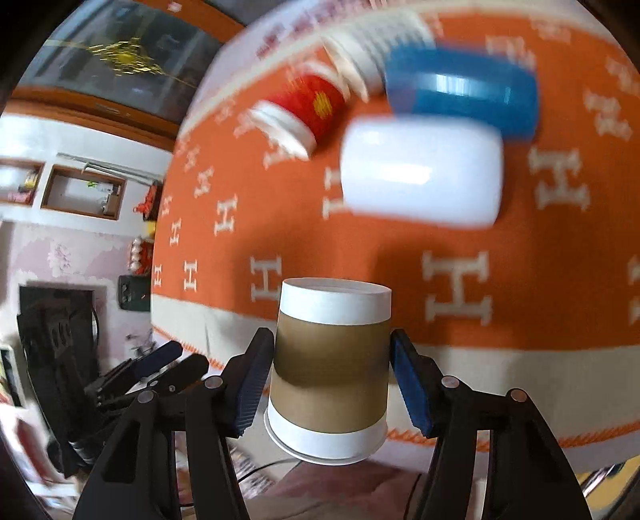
Checking: how far is the brown sleeve at (330, 372) from my camera right now? (Unit: centimeters)

Approx. 9.4 centimeters.

So how far away from us is the spot at pixel (170, 370) in this picture? (Unit: centimeters)

Approx. 14.1 centimeters.

How far does the spot at pixel (322, 319) lie from the point of view of this shot? (Unit: centimeters)

Approx. 9.3 centimeters.

If you measured straight from the spot at pixel (194, 117) to the brown sleeve at (330, 372) with a ruler, what would you get? (Unit: centimeters)

Approx. 62.9 centimeters.

Looking at this photo, is the spot at pixel (421, 424) farther from the camera than the spot at pixel (400, 344)? (yes/no)

No.

Which has the larger depth value, the spot at pixel (197, 194) or the spot at pixel (194, 377)?

The spot at pixel (197, 194).

Guess how far the spot at pixel (194, 117) is from the lens. (Unit: centimeters)

Approx. 43.2 centimeters.

